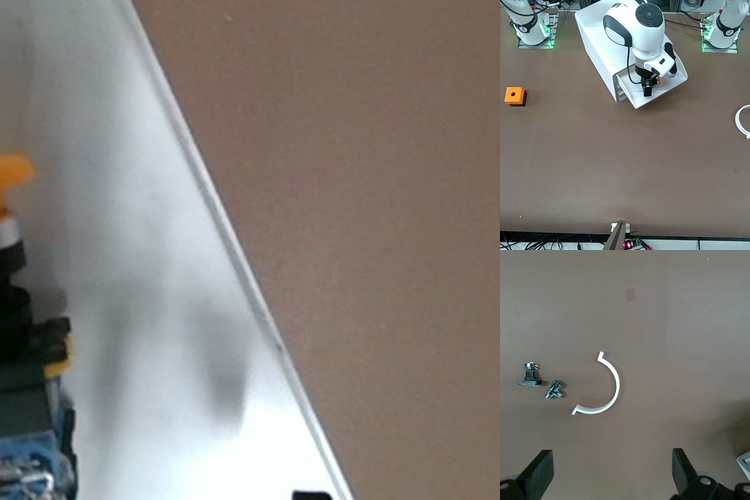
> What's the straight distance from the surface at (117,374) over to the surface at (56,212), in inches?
That's roughly 1.7 inches.
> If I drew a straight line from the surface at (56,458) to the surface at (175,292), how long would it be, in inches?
It comes to 2.0 inches.
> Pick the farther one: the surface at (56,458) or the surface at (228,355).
The surface at (228,355) is the farther one.
